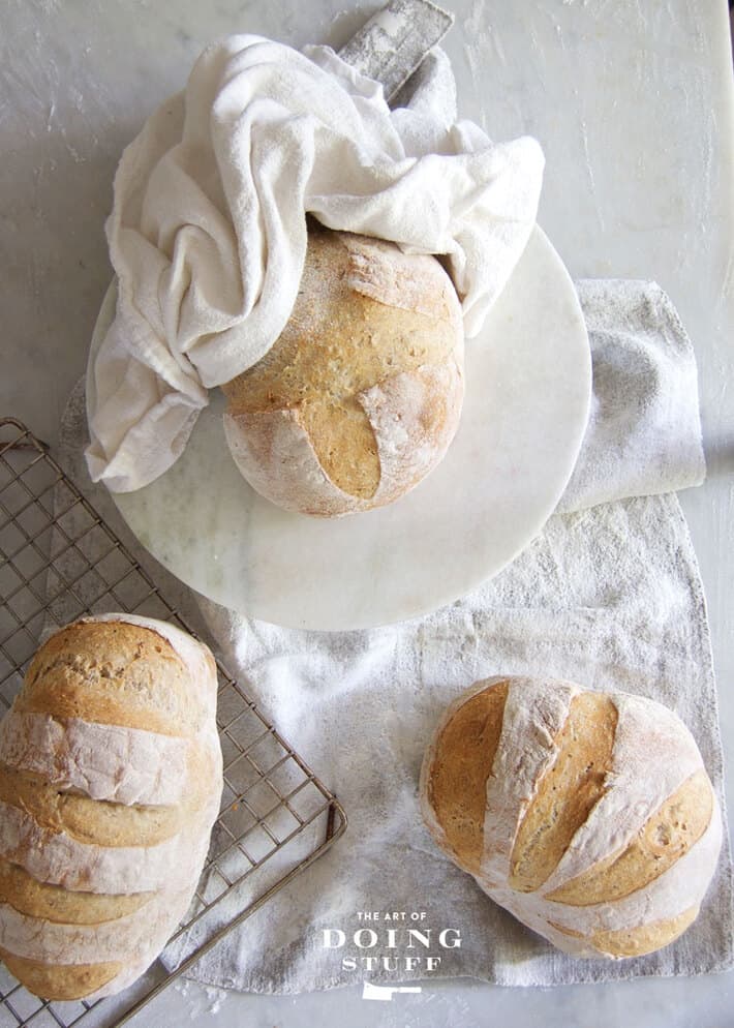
Input: What's the range from the camera to the marble serving platter? (in millimetres) Just the number.
Output: 835
Input: Measure the point at column 178, row 342 to the marble serving platter @ column 414, row 527, straight line. (in millimetres) Just the number.
Output: 184
Input: Any idea how far the draped cloth over bread @ column 254, row 224 is from the round loaf of bread @ column 576, row 812? (in millimetres) Just the number.
Output: 386
Input: What's the straight distance from the point at column 292, row 142 over to the point at column 191, row 229? (in millimetres) Just the number.
Output: 74
Input: Could you estimate how far the round loaf of bread @ column 576, row 812 is from the camera? (in millimetres) Just the number.
Output: 803
Input: the depth at the draped cloth over bread @ column 254, row 224? (in millimetres) Just the number.
Output: 743
